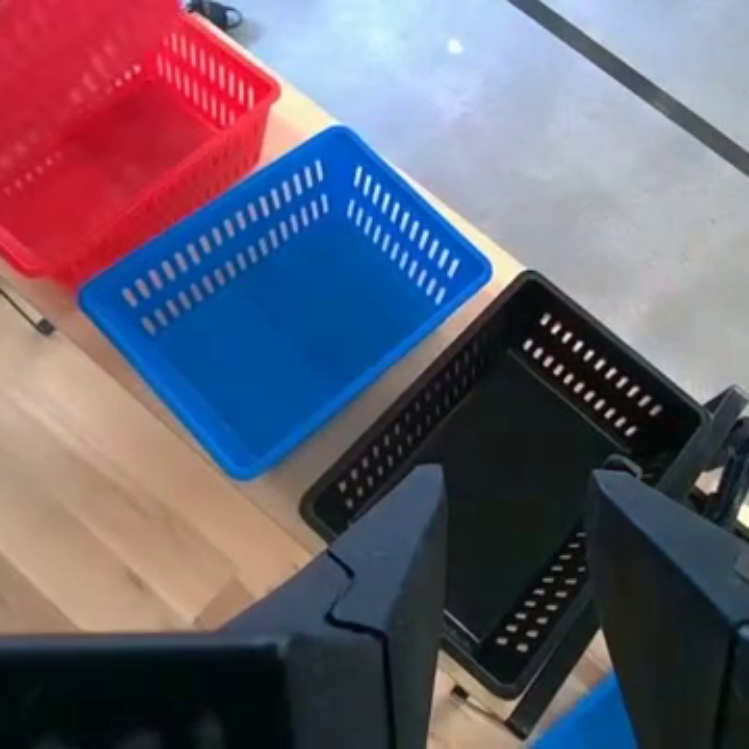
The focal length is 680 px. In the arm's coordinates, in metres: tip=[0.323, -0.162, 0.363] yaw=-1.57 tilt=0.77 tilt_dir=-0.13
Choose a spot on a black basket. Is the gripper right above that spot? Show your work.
Black basket: pixel (504, 469)
Going straight down, the gripper lands at: (400, 621)
Gap right in the image: about 0.043 m
Gap up in the image: about 0.066 m
Image right, in the arm's axes = (cos(yaw), sin(yaw)) = (cos(-1.57), sin(-1.57)) = (0.001, -1.000)
Image up, in the arm's axes = (-sin(yaw), cos(yaw)) = (1.000, 0.001)
Move = gap right * image right + gap up * image up = 0.043 * (0.001, -1.000) + 0.066 * (1.000, 0.001) = (0.066, -0.043) m
New position = tip + move = (0.323, -0.162) + (0.066, -0.043) = (0.389, -0.205) m
Distance to move = sqrt(0.066^2 + (-0.043)^2) = 0.079 m
Lined up (within 0.02 m)? 0.079 >= 0.02, so no
